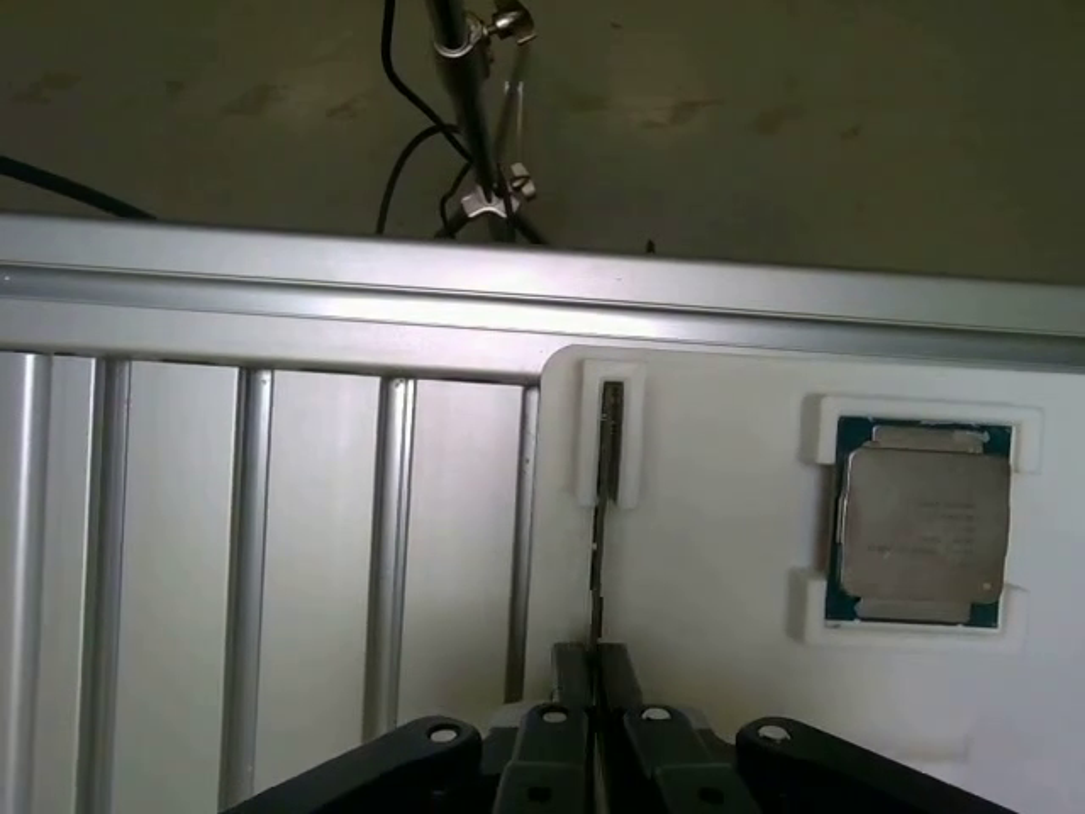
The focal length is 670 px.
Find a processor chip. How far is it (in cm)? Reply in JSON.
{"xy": [921, 529], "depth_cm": 16.6}
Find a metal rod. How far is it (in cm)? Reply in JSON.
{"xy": [400, 390], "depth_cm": 18.5}
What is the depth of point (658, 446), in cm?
17.9
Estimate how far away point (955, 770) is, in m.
0.180
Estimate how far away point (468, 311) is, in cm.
18.6
